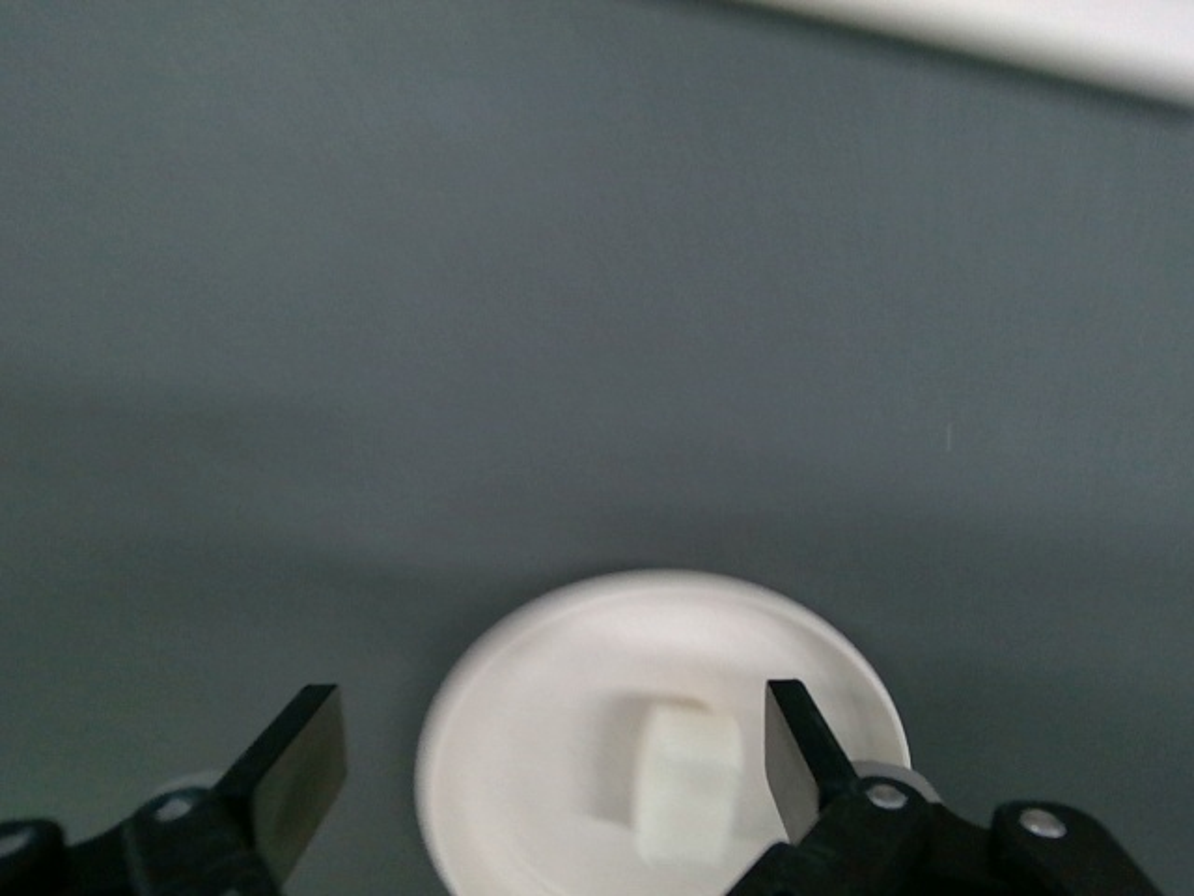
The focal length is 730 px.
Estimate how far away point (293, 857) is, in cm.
12.8
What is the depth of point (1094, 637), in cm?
30.6
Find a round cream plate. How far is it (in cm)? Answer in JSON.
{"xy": [543, 745], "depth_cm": 30.5}
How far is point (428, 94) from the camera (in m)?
0.26
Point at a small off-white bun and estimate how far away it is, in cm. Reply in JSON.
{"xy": [685, 786], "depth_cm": 30.4}
